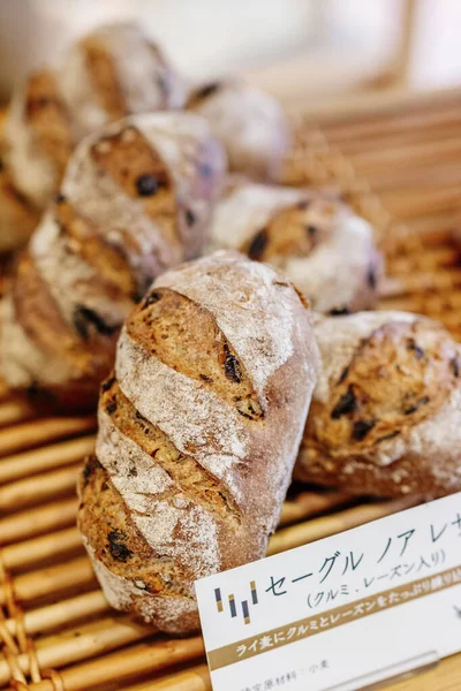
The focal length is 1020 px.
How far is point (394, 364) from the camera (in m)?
0.435
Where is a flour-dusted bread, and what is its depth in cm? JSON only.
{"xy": [196, 435], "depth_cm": 38.0}
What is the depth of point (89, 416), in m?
0.522
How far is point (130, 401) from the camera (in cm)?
39.2
